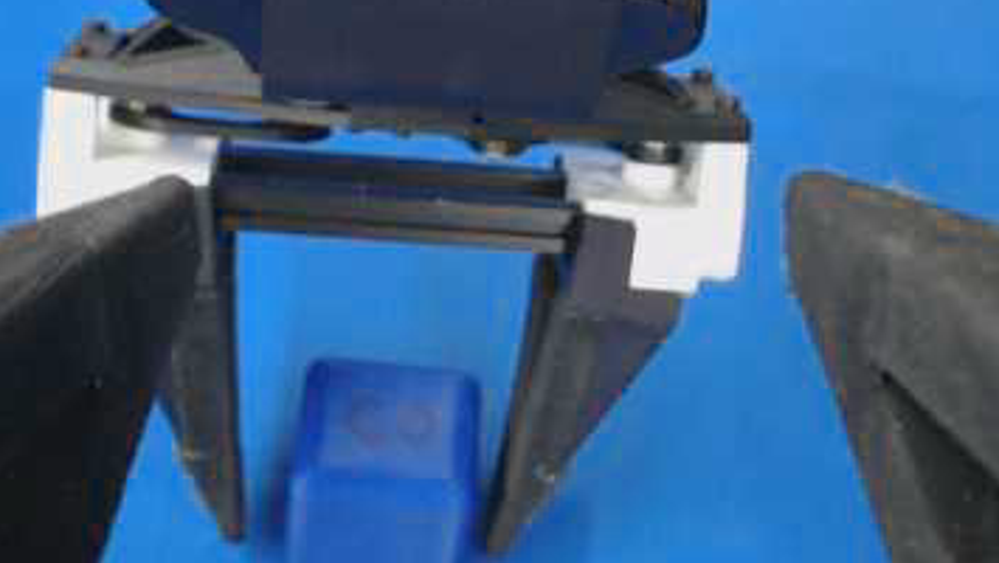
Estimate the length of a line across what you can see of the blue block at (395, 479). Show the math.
Real size ≈ 3.9 cm
Endpoints: (290, 471), (475, 486)
Size in the image = √((475 - 290)² + (486 - 471)²) = 186 px
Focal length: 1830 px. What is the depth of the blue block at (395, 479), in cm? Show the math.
Distance = focal length · real size / size in the image = 1830 · 3.9 / 186 = 38.4 cm
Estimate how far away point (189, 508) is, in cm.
43.1
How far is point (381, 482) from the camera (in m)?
0.386
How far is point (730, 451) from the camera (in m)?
0.471
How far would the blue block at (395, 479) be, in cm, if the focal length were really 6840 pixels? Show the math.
Distance = focal length · real size / size in the image = 6840 · 3.9 / 186 = 143.4 cm
